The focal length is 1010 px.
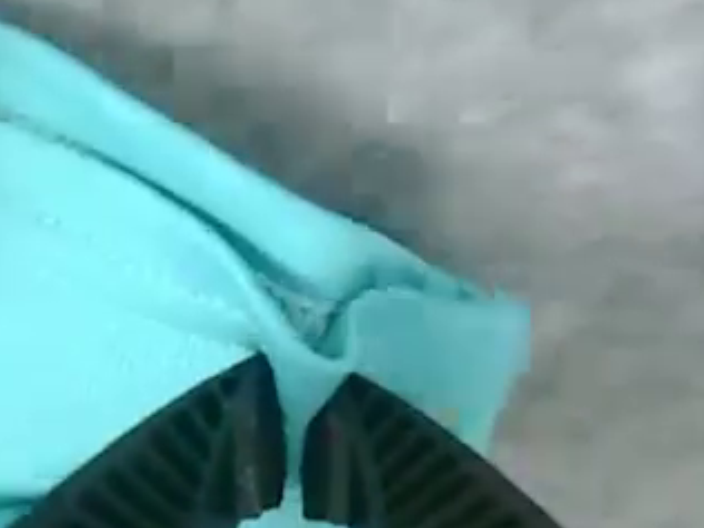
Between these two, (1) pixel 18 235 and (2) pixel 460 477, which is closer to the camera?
(2) pixel 460 477

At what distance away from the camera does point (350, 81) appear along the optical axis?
13.1 centimetres

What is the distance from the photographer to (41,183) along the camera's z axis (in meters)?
0.133

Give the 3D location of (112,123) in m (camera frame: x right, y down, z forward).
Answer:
(-0.030, -0.018, 0.128)

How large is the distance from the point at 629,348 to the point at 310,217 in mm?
54

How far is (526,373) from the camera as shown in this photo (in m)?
0.150

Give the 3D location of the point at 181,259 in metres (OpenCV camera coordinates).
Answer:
(-0.022, -0.001, 0.132)

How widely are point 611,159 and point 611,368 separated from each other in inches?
1.28

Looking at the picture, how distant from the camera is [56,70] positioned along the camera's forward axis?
0.127m

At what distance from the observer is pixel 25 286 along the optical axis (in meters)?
0.139

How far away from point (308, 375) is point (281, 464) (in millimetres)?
12

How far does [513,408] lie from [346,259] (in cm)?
4.2

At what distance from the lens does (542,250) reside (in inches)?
5.63

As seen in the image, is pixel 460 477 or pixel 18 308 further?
pixel 18 308

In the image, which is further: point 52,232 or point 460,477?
point 52,232

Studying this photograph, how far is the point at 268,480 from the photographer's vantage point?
0.124m

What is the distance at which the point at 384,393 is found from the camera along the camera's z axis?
12.6 centimetres

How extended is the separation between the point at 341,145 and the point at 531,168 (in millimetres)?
26

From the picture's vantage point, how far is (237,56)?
0.130m

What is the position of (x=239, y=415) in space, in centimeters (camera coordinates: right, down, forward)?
(-1.3, 1.8, 11.9)

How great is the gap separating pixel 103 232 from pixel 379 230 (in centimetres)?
3.7
